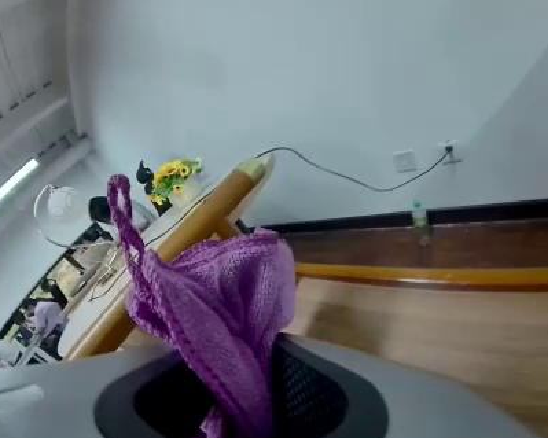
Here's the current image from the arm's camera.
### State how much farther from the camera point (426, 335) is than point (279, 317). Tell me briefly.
by 38 mm

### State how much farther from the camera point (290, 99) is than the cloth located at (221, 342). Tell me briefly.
by 812 mm

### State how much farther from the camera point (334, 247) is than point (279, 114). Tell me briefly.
by 228 mm

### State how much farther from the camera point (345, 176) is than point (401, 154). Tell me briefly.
by 221 mm

